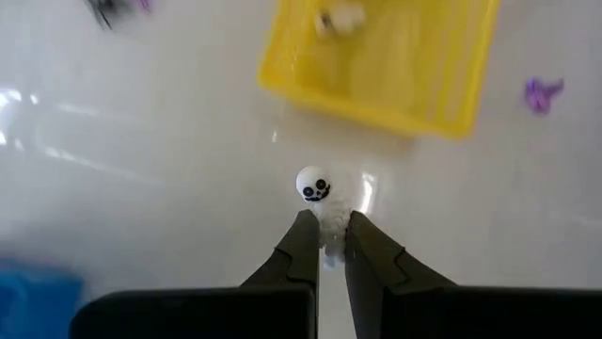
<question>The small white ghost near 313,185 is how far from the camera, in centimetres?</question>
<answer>Roughly 10.1 centimetres.</answer>
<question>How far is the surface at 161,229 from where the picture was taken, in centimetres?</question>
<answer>Roughly 20.3 centimetres.</answer>
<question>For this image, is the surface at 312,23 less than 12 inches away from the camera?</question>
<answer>Yes.</answer>
